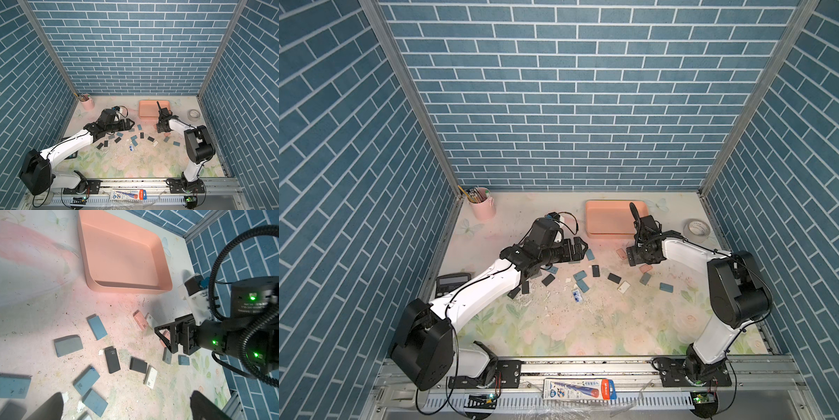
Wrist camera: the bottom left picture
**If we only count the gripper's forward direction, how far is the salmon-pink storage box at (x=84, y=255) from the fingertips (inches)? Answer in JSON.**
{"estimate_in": 9.4}

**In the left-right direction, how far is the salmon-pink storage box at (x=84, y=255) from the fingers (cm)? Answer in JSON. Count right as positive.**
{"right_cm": -8.8}

